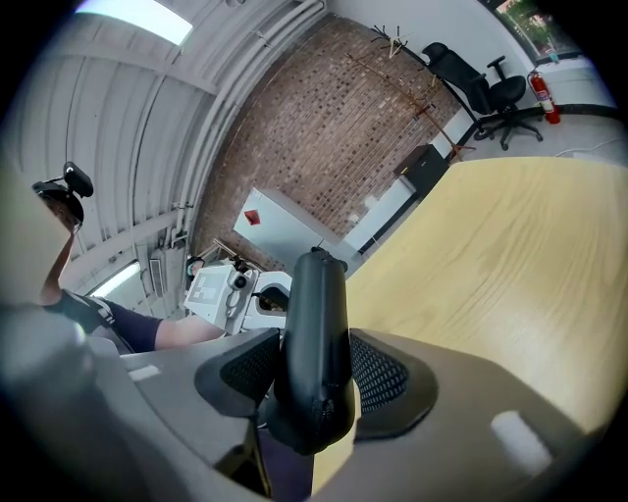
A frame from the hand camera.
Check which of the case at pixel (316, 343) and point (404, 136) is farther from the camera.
Point (404, 136).

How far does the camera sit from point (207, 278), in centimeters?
19.7 centimeters or so.

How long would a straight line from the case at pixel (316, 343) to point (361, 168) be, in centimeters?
I get 193.6 centimeters.

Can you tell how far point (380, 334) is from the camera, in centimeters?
Its depth is about 8.2 centimeters.

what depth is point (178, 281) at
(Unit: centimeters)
I'd say 254.8 centimeters.

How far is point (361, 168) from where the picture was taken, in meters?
About 1.587 meters from the camera.

